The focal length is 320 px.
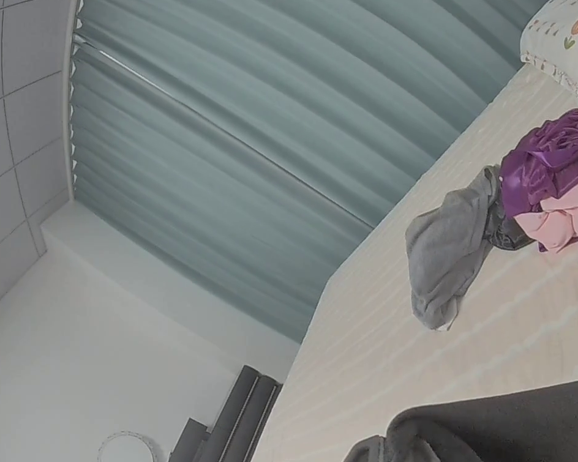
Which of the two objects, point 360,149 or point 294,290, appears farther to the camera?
point 294,290

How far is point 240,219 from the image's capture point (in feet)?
7.79

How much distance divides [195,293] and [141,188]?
1045mm

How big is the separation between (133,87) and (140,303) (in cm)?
174.0

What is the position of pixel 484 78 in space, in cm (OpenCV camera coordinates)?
(83.9, -73.9, 121.6)

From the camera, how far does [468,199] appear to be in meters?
0.50

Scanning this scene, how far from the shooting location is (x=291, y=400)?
3.638 feet

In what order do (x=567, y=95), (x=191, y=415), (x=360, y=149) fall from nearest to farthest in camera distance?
(x=567, y=95) < (x=360, y=149) < (x=191, y=415)

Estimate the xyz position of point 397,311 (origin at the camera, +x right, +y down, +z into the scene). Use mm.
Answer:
(250, 190, 700)

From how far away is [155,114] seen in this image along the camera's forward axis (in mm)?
2138

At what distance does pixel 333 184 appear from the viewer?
189.0cm

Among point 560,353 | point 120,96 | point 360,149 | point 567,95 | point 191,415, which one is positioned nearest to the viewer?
point 560,353

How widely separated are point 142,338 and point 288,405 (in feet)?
7.66

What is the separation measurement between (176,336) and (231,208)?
1458mm

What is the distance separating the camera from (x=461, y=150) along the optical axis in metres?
0.99

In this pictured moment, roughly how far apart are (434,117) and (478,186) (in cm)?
109.6

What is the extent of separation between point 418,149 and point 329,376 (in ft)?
4.03

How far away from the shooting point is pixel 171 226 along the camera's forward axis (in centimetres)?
274.2

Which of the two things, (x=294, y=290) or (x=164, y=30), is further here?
(x=294, y=290)

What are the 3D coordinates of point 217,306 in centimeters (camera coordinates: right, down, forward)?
(-69.4, 69.3, 299.7)

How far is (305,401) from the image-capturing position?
95.4 cm

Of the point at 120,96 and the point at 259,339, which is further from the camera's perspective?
the point at 259,339

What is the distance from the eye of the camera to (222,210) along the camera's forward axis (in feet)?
7.85
